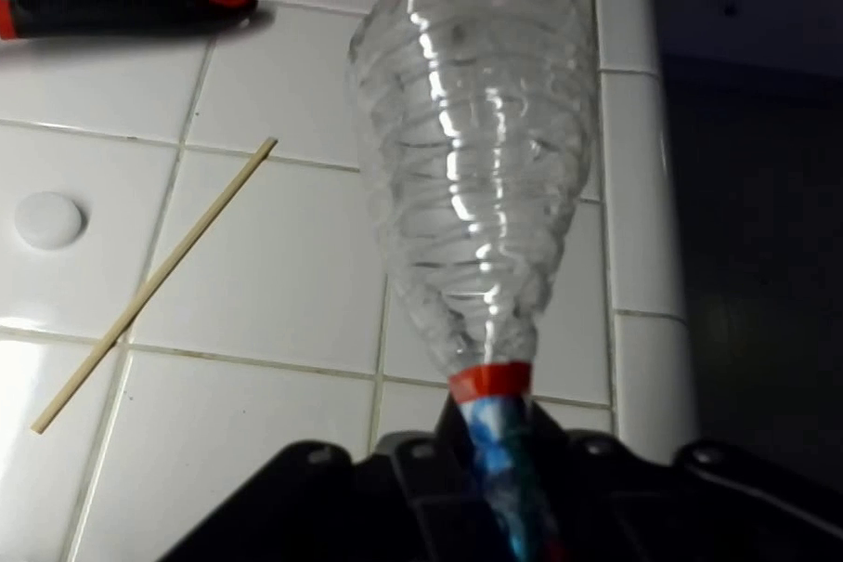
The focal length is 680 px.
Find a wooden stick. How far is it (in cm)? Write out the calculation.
Position in the image: (155, 281)
Endpoints: (34, 431), (272, 138)
Apparent span = sqrt((272 - 34)**2 + (431 - 138)**2) = 377 px
Actual span ~ 18.5 cm
Distance from the camera = focal length * actual span / apparent span = 680 * 18.5 / 377 = 33.4 cm
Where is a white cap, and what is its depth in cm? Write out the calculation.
Position in the image: (48, 220)
Endpoints: (14, 221), (86, 221)
Apparent span = 86 - 14 = 72 px
Actual span ~ 3.4 cm
Distance from the camera = focal length * actual span / apparent span = 680 * 3.4 / 72 = 32.1 cm
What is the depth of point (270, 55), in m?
0.389
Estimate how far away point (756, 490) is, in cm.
10.9
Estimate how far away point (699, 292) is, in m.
1.378
